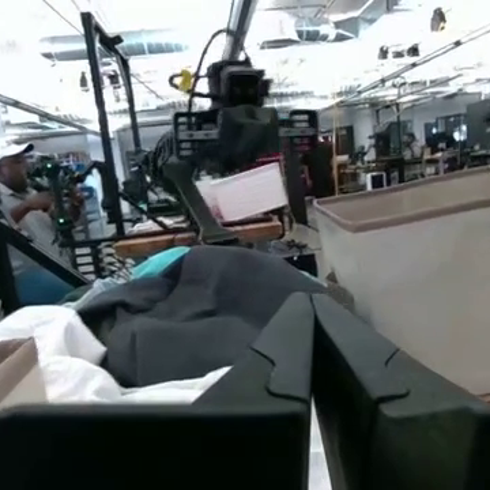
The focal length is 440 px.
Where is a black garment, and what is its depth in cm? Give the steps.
Location: (174, 321)
Edge pixels: (105, 359), (293, 266)
Size in the image = √((293 − 105)² + (359 − 266)²) = 210 px
Actual size ≈ 18.9 cm
Distance = focal length × actual size / size in the image = 440 × 18.9 / 210 = 39.6 cm
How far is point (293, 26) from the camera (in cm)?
529.1
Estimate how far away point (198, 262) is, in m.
0.45
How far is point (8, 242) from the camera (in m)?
0.73
